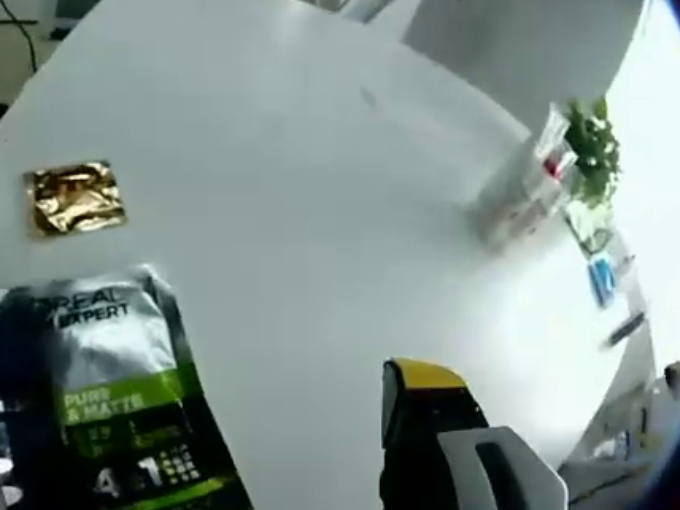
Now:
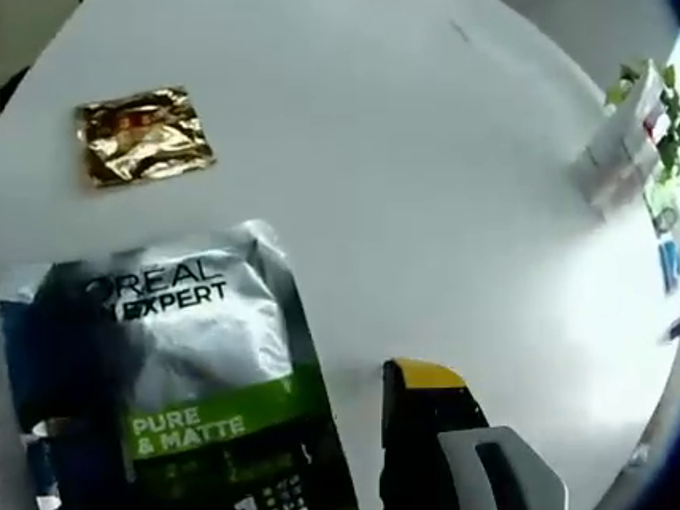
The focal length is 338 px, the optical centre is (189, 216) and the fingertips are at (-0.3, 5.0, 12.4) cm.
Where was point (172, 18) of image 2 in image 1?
[108, 95]
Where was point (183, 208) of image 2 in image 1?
[102, 253]
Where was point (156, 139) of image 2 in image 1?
[85, 201]
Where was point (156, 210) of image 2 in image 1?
[83, 254]
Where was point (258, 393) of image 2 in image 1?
[151, 380]
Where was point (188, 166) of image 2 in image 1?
[107, 222]
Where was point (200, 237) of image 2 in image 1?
[113, 273]
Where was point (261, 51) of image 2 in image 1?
[176, 127]
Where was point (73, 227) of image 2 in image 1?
[24, 264]
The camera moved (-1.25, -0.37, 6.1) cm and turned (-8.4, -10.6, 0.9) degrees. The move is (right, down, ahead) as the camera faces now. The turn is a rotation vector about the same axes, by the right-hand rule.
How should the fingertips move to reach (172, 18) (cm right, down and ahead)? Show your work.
In image 1: (108, 95)
Lens distortion: too large to triangulate
Depth by eye: about 23.0 cm
Right of the camera: about -1.3 cm
Down from the camera: about -15.3 cm
Offset = (right, down, depth) - fingertips = (-1.3, -15.3, 23.0) - (-0.3, 5.0, 12.4) = (-1.0, -20.3, 10.6) cm
If I closed now, would that point be between the fingertips? no
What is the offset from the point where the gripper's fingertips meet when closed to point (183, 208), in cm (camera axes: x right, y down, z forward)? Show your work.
In image 1: (102, 253)
Lens distortion: too large to triangulate
Depth by eye: about 14.7 cm
Right of the camera = (x - centre x) * depth / focal length = (183 - 189) * 14.7 / 338 = -0.3 cm
Down from the camera = (y - centre y) * depth / focal length = (208 - 216) * 14.7 / 338 = -0.3 cm
Offset = (right, down, depth) - fingertips = (-0.3, -0.3, 14.7) - (-0.3, 5.0, 12.4) = (0.0, -5.3, 2.3) cm
If I closed now, would that point be between the fingertips? no
